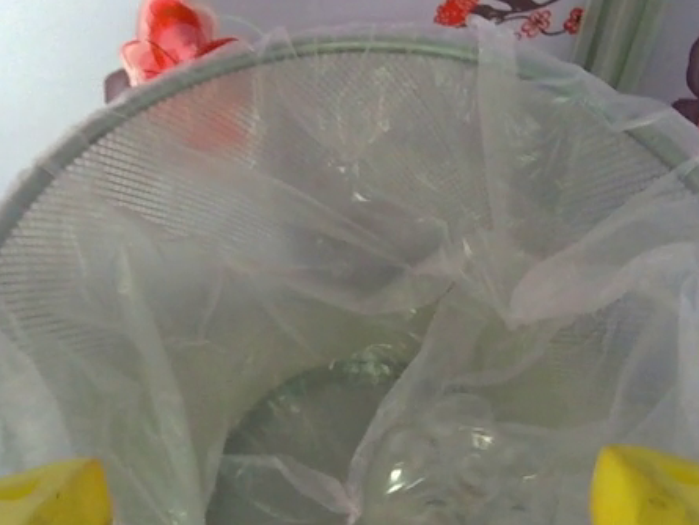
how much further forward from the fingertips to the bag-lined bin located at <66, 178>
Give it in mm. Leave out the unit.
163
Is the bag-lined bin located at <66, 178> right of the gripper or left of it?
left
